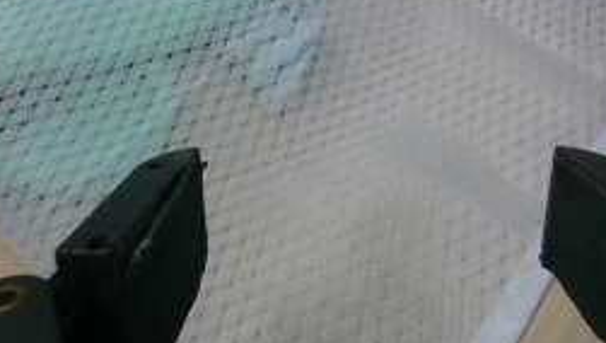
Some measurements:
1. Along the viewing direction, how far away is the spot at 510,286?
About 172 mm.
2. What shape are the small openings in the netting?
They look roughly diamond-shaped.
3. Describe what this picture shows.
Two black gripper fingers are held over a white mesh material with something pale green and a blue-and-white patch showing through it at the top.
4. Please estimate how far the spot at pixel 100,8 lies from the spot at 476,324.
About 187 mm.
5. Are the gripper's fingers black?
Yes, they are black.
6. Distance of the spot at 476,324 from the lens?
About 166 mm.
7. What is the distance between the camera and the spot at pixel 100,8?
About 216 mm.
